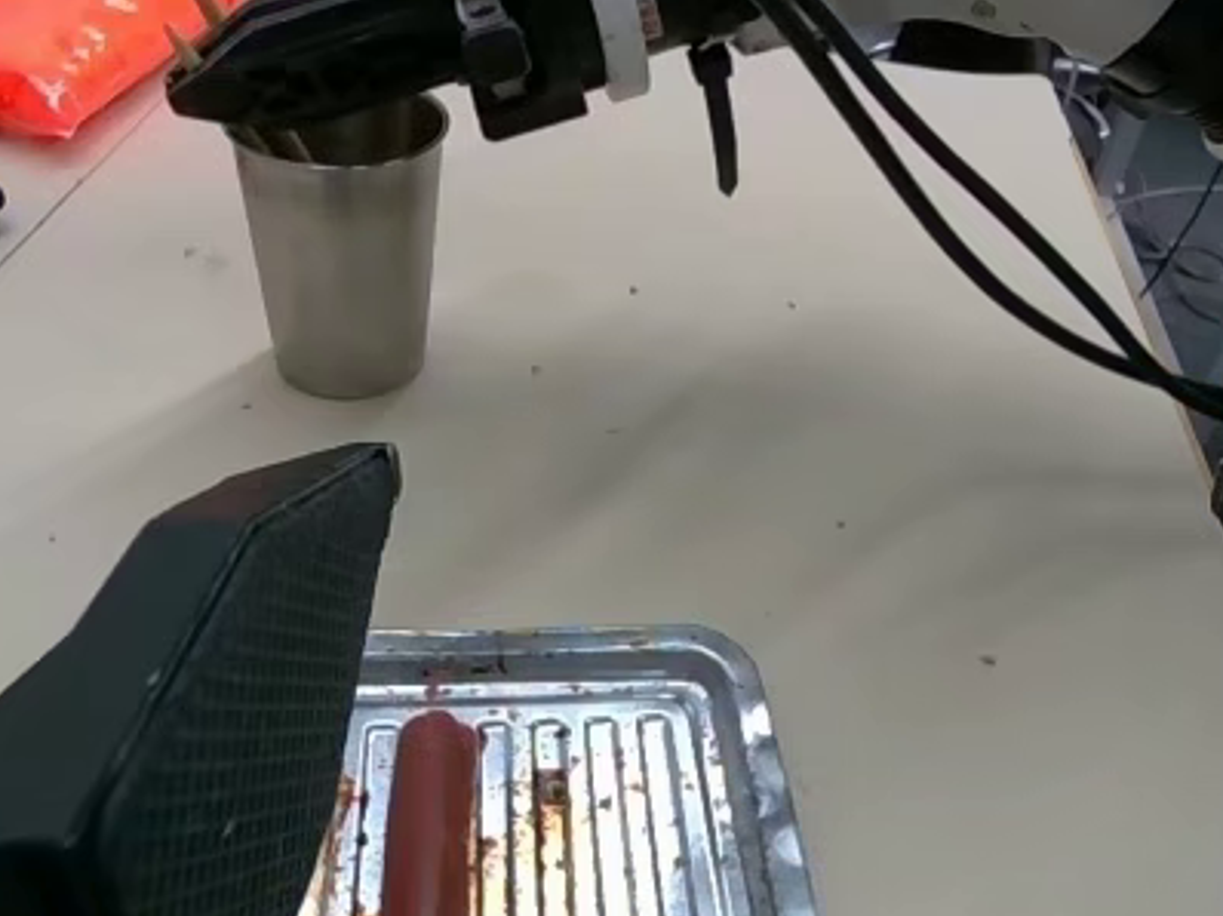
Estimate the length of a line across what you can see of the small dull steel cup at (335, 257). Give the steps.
True span ~ 5.1 cm
Opposite edges: (260, 273), (435, 238)
Span in the image = sqrt((435 - 260)**2 + (273 - 238)**2) = 178 px
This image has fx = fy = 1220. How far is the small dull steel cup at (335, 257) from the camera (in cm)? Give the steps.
Depth = focal length * true span / span in the image = 1220 * 5.1 / 178 = 35.0 cm
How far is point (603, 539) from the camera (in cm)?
33.7
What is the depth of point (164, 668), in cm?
6.4
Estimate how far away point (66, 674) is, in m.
0.065
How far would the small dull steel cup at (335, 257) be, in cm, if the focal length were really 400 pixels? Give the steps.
Depth = focal length * true span / span in the image = 400 * 5.1 / 178 = 11.5 cm
